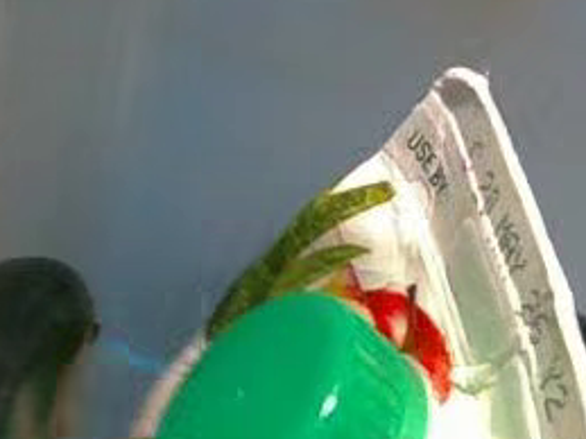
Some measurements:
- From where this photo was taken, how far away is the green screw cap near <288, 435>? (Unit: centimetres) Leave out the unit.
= 7.5
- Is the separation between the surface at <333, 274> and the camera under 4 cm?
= Nope
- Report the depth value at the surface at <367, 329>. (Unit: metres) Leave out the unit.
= 0.081
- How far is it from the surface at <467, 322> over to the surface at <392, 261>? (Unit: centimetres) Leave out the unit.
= 1.2
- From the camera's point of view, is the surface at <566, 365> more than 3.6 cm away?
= Yep
